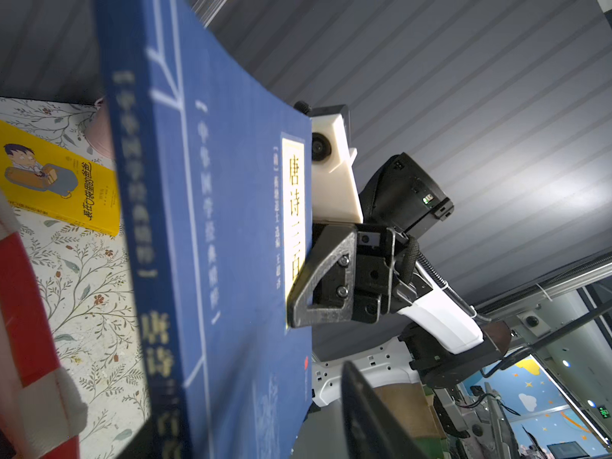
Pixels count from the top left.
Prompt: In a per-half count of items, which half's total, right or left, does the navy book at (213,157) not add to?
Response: right

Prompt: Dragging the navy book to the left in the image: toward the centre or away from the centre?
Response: away from the centre

